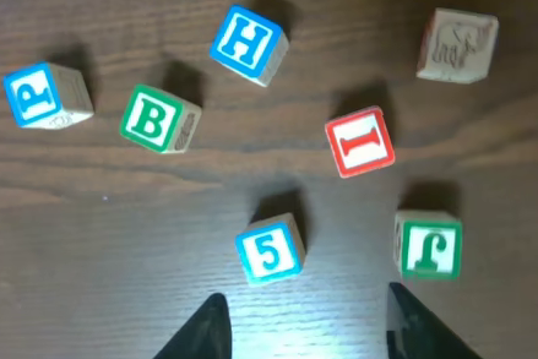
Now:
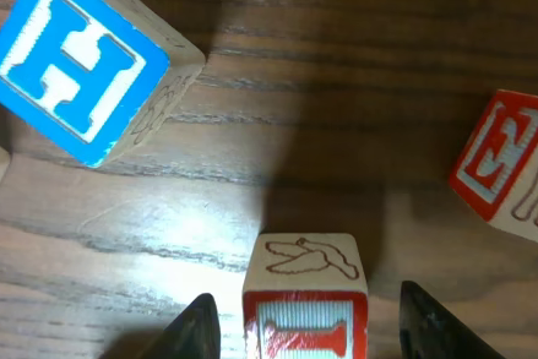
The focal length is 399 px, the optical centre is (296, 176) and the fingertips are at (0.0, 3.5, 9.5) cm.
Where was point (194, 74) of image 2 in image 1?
[286, 49]
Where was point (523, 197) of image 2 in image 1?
[435, 50]
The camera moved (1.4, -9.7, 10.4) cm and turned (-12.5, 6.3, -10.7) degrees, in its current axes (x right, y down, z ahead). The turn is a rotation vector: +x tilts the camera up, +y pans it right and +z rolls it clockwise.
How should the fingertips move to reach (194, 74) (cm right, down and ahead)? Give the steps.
Match in image 1: (286, 49)
Lens distortion: small
Without the rotation = (286, 49) rotated by (12.5, -6.3, 10.7) degrees = (274, -60)
Shift in y = -60 - 74 = -134 px
Pixels from centre = -60 - 176 = -236 px
Depth = (focal length * move down - pixels from centre * move ahead) / shift = (399 * (-9.7) - (-236) * 10.4) / (-134) = (-3870.3 - (-2454.4)) / (-134) = -1415.9 / (-134) = 10.6 cm
Right of the camera = (x - centre x) * depth / focal length = (194 - 296) * 10.6 / 399 = -2.7 cm
Down from the camera = (y - centre y) * depth / focal length = (74 - 176) * 10.6 / 399 = -2.7 cm
Offset = (right, down, depth) - fingertips = (-2.7, -2.7, 10.6) - (0.0, 3.5, 9.5) = (-2.7, -6.2, 1.1) cm
Is that point where the fingertips would close? no
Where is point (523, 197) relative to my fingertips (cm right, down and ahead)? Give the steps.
Match in image 1: (435, 50)
Lens distortion: small
Without the rotation = (435, 50) rotated by (12.5, -6.3, 10.7) degrees = (428, -20)
Shift in y = -20 - 197 = -217 px
Pixels from centre = -20 - 176 = -196 px
Depth = (focal length * move down - pixels from centre * move ahead) / shift = (399 * (-9.7) - (-196) * 10.4) / (-217) = (-3870.3 - (-2038.4)) / (-217) = -1831.9 / (-217) = 8.4 cm
Right of the camera = (x - centre x) * depth / focal length = (523 - 296) * 8.4 / 399 = 4.8 cm
Down from the camera = (y - centre y) * depth / focal length = (197 - 176) * 8.4 / 399 = 0.4 cm
Offset = (right, down, depth) - fingertips = (4.8, 0.4, 8.4) - (0.0, 3.5, 9.5) = (4.8, -3.1, -1.1) cm
Is that point where the fingertips would close? no
